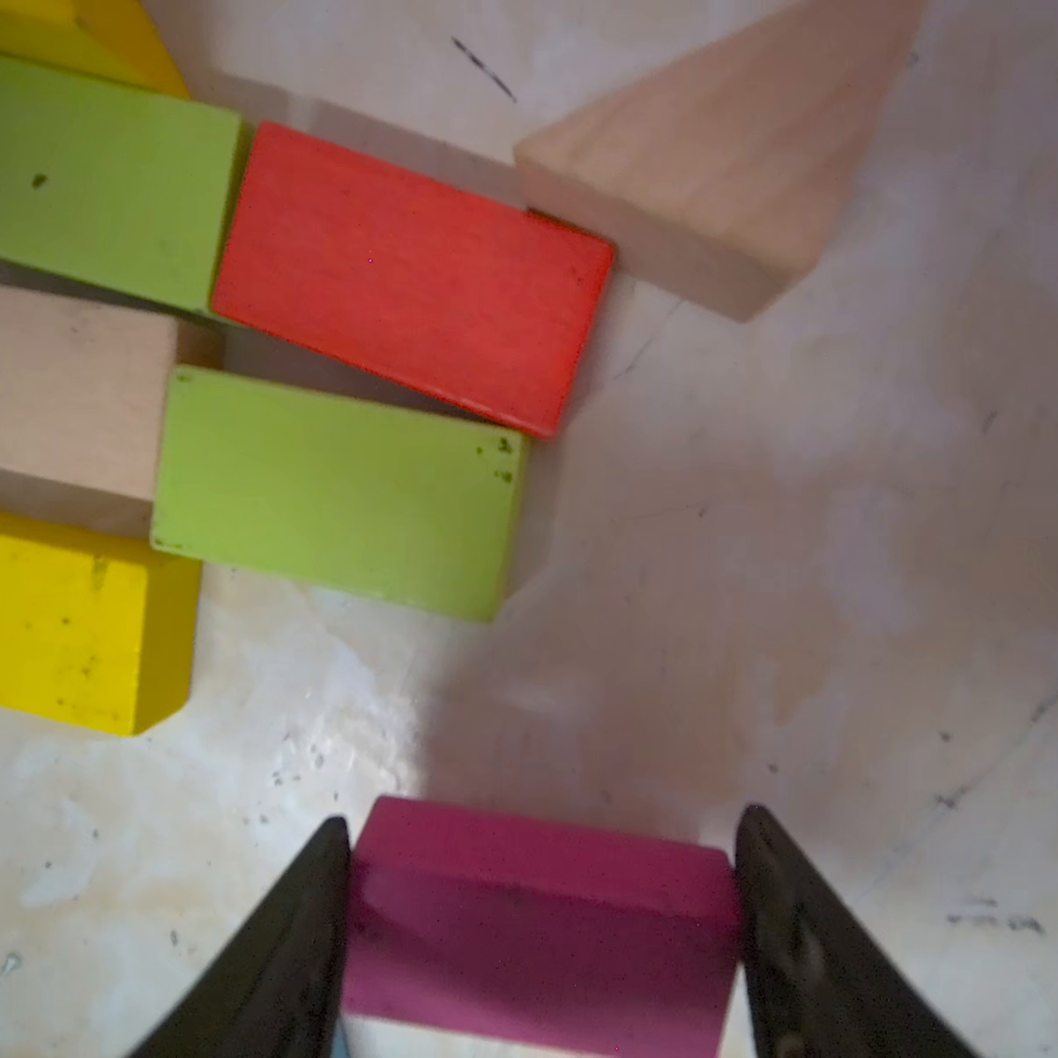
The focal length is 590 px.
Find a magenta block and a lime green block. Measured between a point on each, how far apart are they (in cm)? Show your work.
Magenta block: at (552, 935), depth: about 8.7 cm
Lime green block: at (346, 494), depth: about 10.0 cm
Gap across the image: about 6.9 cm
Depth gap = 10.0 - 8.7 = 1.3 cm
Total distance = sqrt(gap across the image^2 + depth gap^2) = sqrt(6.9^2 + 1.3^2) = 7.0 cm
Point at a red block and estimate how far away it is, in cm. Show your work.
Pixel: (376, 266)
Edges: (234, 219), (585, 342)
Span in the image = sqrt((585 - 234)^2 + (342 - 219)^2) = 372 px
Physical span: about 6.0 cm
Depth = focal length * physical span / span in the image = 590 * 6.0 / 372 = 9.5 cm
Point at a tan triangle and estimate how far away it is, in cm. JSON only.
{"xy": [705, 167], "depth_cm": 7.6}
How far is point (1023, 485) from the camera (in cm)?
10.1
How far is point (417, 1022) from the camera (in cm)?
9.0
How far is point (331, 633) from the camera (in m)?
0.12
